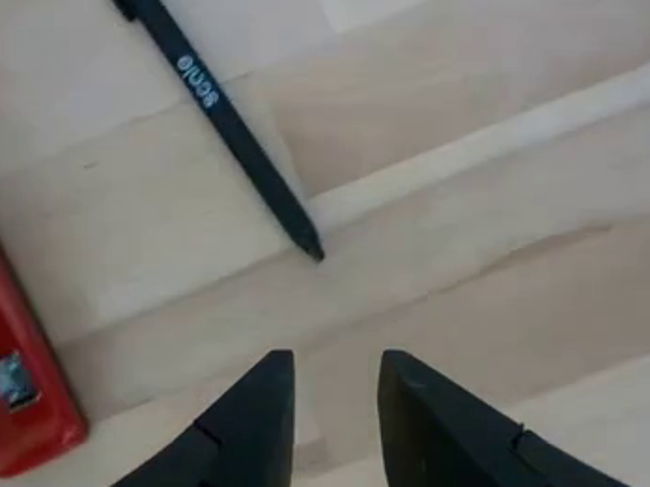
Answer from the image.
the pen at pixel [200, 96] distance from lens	20.3 centimetres
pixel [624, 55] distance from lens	21.3 centimetres
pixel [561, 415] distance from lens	21.8 centimetres
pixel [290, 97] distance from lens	21.0 centimetres
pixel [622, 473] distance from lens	21.9 centimetres
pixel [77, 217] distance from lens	20.9 centimetres
